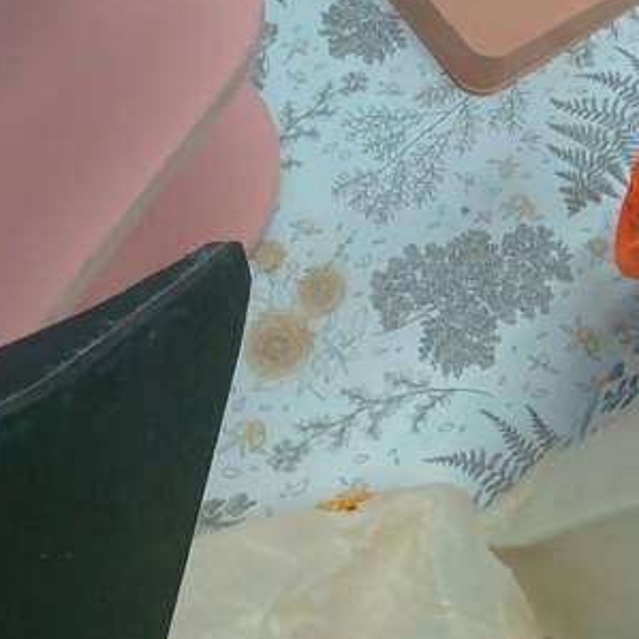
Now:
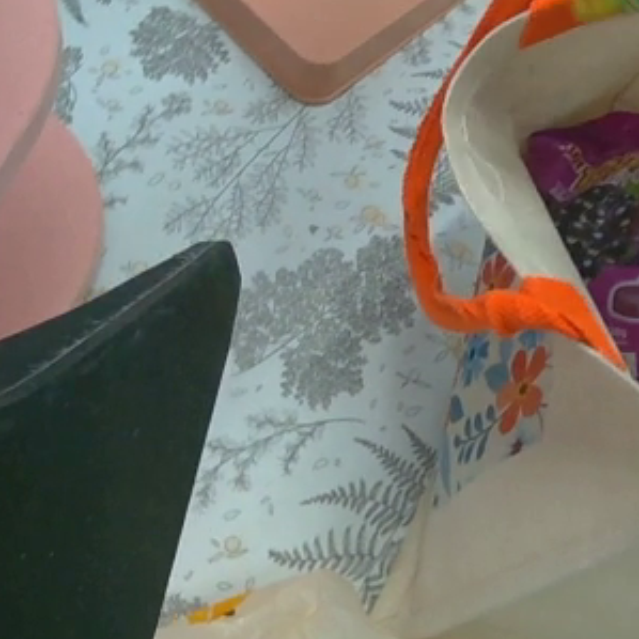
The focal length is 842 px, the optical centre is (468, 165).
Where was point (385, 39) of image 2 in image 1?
[552, 39]
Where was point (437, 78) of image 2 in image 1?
[598, 80]
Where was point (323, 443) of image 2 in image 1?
[451, 409]
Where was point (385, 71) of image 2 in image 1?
[549, 70]
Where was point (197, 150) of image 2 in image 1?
[368, 126]
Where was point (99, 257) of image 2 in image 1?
[273, 211]
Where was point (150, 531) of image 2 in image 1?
on the gripper
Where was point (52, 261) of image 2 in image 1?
[234, 209]
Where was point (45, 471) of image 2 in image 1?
on the gripper
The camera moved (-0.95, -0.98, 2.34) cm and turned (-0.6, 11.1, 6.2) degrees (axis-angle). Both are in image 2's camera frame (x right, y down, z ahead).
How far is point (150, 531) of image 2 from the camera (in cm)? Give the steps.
Same point in image 1: it moves with the camera, so can't triangulate
Depth ≈ 11.2 cm
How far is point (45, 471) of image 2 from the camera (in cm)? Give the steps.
Same point in image 1: it moves with the camera, so can't triangulate
Depth ≈ 8.4 cm
